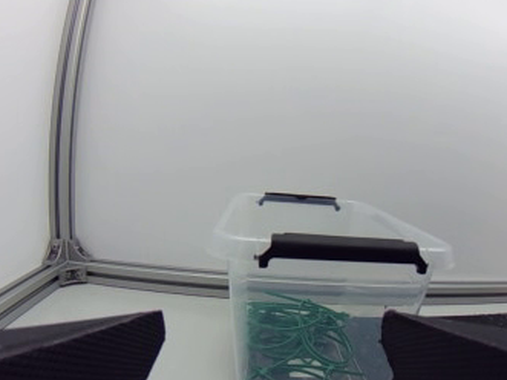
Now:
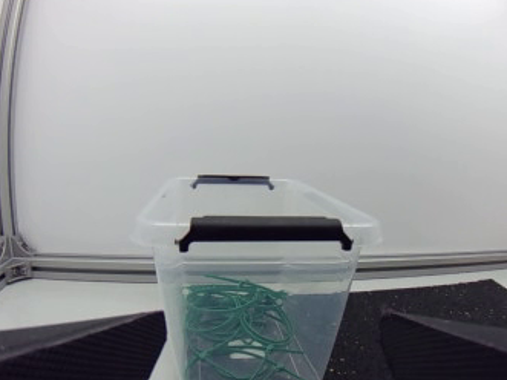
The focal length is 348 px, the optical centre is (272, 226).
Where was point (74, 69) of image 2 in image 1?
[140, 80]
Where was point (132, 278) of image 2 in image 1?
[187, 290]
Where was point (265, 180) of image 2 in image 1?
[332, 200]
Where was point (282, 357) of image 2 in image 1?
[341, 378]
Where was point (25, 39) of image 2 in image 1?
[89, 46]
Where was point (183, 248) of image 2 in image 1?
[262, 264]
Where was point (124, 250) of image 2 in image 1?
[183, 262]
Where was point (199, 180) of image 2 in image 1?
[267, 197]
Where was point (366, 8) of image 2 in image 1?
[429, 31]
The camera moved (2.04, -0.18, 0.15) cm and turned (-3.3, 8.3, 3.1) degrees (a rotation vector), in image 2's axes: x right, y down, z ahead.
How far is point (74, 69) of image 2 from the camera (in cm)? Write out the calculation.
In image 1: (140, 80)
Lens distortion: too large to triangulate
Depth by eye ~ 50.9 cm
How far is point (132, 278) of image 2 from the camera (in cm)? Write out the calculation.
In image 1: (187, 290)
Lens distortion: too large to triangulate
Depth by eye ~ 57.5 cm
